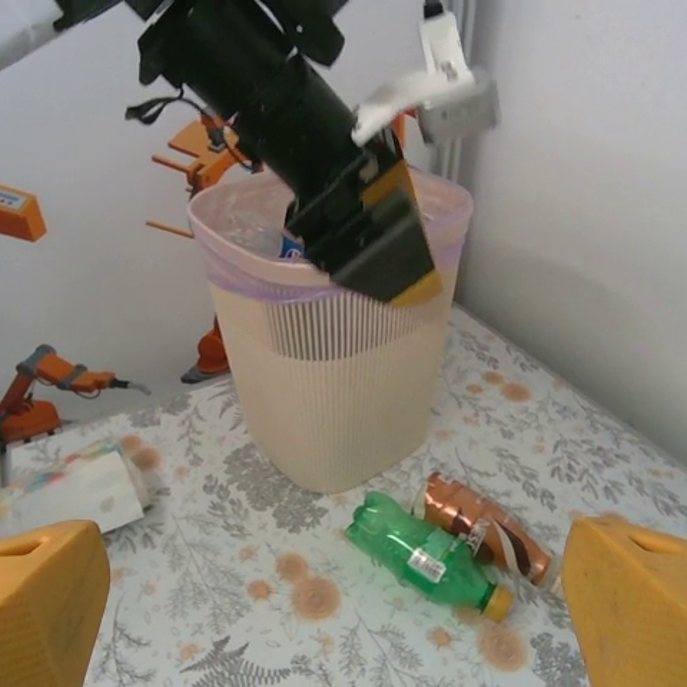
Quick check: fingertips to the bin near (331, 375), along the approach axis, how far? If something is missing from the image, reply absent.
39.8 cm.

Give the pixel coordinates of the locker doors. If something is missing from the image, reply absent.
absent

